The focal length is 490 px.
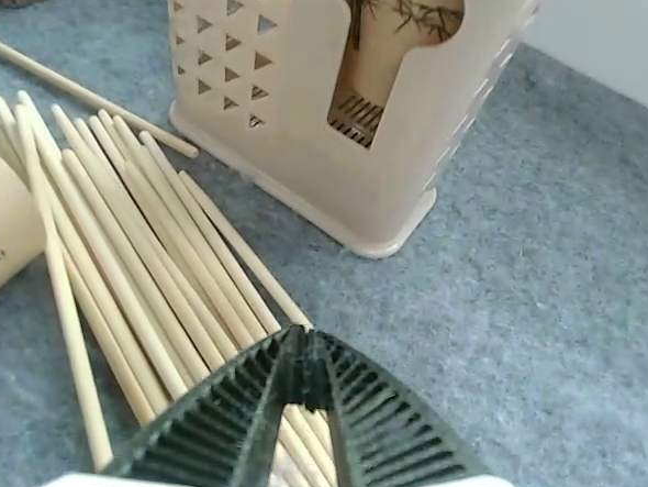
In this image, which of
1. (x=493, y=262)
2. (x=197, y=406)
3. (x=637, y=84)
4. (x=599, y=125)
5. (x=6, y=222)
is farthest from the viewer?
(x=637, y=84)

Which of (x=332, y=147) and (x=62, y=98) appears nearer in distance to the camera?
(x=332, y=147)

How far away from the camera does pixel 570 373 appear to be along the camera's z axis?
0.223m

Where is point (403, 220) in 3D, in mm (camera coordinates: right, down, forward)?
(37, -11, 229)

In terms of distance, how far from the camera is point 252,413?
3.75 inches

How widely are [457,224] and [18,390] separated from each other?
20.9 cm

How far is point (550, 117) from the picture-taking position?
1.144 feet

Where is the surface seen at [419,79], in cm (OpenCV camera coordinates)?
(3.2, -5.5, 16.5)

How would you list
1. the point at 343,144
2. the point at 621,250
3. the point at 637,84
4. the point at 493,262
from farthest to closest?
the point at 637,84 → the point at 621,250 → the point at 493,262 → the point at 343,144

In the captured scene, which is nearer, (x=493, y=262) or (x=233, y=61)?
(x=233, y=61)

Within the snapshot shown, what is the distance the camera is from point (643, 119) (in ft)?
1.230

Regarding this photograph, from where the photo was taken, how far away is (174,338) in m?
0.184

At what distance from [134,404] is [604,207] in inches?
11.06

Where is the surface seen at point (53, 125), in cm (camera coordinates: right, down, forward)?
(-13.2, -5.7, 24.6)

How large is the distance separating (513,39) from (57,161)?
0.191m

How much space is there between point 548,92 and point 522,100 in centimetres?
3.1

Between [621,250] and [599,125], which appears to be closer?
[621,250]

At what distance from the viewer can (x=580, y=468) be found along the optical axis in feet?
0.645

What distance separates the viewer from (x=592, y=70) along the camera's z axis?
1.300 feet

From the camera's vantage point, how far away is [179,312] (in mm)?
190

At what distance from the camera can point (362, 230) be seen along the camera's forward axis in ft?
0.756

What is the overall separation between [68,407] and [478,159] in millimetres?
248

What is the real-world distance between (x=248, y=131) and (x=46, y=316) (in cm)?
11.4
